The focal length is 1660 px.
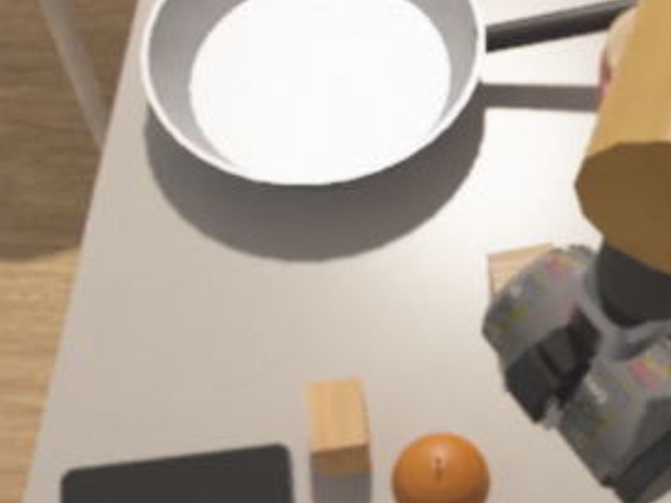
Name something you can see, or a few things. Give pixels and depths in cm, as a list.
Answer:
- block (339, 427): 103.0 cm

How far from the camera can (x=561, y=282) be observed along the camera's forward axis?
33.93 inches

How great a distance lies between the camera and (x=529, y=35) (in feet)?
3.836

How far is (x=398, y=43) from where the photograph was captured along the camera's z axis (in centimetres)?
123.1

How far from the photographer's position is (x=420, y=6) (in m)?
1.243

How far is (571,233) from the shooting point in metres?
1.133

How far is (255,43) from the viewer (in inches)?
49.01
